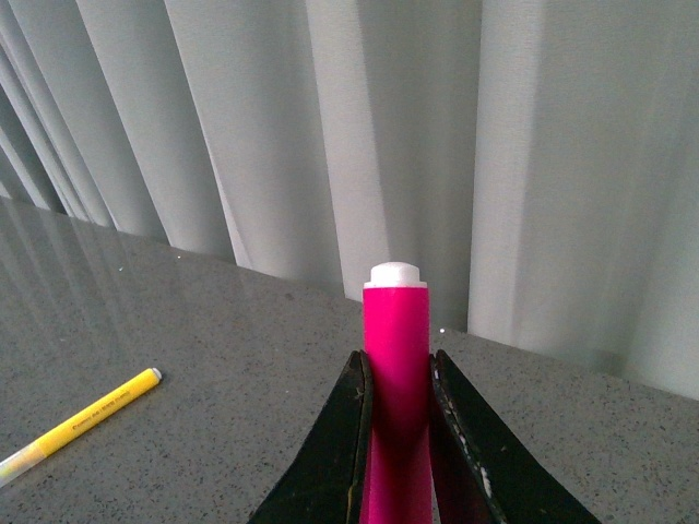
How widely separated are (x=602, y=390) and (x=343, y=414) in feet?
1.051

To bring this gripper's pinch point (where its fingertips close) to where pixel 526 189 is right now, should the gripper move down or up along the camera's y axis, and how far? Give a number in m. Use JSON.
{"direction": "up", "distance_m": 0.076}

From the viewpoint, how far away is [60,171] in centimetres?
73.0

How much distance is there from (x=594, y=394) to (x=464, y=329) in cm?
13.9

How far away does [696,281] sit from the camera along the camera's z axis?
286mm

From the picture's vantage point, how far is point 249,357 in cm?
40.3

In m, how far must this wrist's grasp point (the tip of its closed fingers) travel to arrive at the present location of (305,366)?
0.294

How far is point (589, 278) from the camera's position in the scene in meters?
0.356

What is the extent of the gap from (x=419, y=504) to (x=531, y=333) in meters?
0.311

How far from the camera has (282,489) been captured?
0.195 feet

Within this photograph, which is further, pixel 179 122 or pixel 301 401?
pixel 179 122

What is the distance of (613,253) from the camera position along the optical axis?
350 mm

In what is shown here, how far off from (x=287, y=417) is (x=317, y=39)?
296mm

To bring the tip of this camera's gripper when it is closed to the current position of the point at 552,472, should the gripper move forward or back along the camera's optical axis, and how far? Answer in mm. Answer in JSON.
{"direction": "forward", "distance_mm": 174}

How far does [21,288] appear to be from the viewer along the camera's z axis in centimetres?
58.3

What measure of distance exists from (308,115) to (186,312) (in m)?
0.250

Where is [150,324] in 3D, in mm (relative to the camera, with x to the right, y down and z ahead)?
(-215, 62, 467)

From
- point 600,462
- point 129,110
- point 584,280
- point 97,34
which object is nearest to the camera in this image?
point 600,462

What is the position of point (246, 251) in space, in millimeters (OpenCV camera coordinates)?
(-126, -20, 530)

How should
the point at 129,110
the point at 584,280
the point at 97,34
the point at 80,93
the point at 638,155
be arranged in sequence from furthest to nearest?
the point at 80,93 → the point at 129,110 → the point at 97,34 → the point at 584,280 → the point at 638,155

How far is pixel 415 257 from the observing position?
0.427 meters

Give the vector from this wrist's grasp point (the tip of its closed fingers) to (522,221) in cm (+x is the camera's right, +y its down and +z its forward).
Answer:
(11.6, -5.6, 21.0)

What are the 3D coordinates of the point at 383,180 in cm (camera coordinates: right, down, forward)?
(2.9, -7.4, 37.2)

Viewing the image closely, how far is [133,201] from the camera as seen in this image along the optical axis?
0.645m

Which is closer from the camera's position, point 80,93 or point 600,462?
point 600,462

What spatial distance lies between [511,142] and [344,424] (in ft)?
0.863

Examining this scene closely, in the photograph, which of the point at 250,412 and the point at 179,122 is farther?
the point at 179,122
